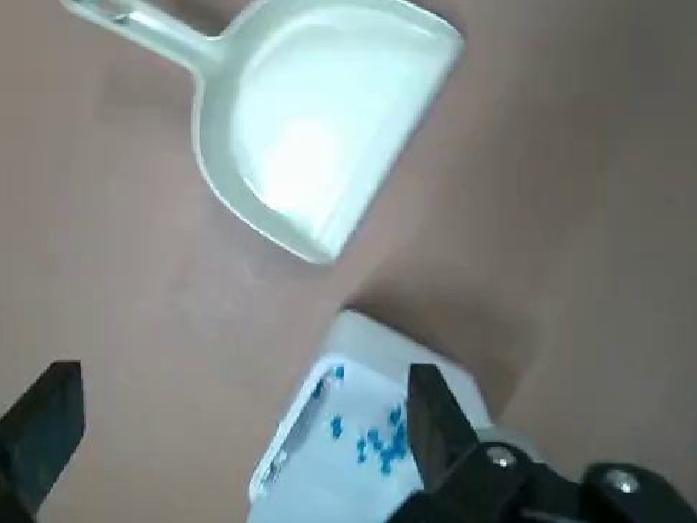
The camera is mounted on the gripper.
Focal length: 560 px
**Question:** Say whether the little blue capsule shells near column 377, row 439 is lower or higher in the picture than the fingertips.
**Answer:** The little blue capsule shells near column 377, row 439 is lower in the picture.

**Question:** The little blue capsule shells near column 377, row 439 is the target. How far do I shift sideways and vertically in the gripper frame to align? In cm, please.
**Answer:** It's 9.7cm to the right and 22.8cm down in the gripper's frame.

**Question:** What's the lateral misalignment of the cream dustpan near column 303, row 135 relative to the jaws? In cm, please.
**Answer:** 2.5cm to the right.

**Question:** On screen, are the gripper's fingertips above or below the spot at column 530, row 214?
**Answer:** The gripper's fingertips appear below the spot at column 530, row 214 in the 2D image.

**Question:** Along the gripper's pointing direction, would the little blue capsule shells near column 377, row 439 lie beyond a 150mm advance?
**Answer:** Yes.

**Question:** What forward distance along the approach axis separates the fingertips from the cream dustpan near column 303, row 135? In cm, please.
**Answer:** Still 35.6cm.

